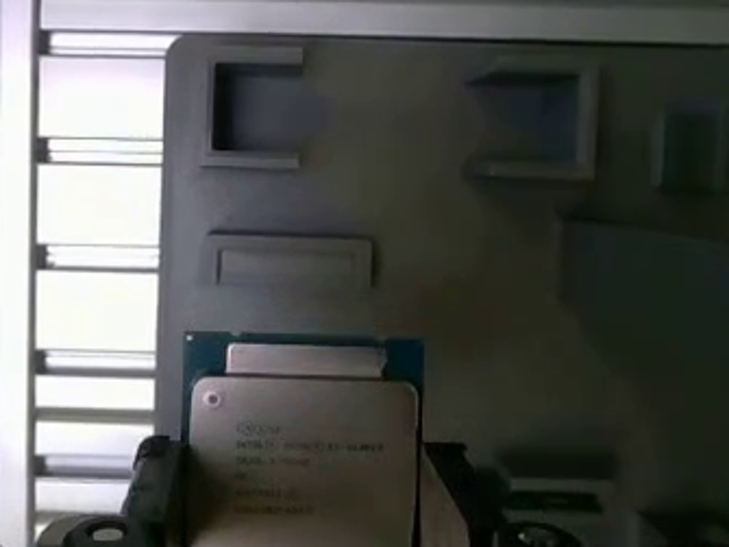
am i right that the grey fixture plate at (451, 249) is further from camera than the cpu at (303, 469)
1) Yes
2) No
1)
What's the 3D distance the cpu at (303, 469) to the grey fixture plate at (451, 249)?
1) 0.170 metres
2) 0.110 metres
1)
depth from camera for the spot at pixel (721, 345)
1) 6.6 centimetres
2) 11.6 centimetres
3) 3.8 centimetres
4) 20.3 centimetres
4)
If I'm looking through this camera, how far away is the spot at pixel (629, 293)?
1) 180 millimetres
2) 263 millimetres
2)
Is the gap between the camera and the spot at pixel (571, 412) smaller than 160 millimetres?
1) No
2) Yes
1)
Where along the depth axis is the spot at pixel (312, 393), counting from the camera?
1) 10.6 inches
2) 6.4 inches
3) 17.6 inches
2)
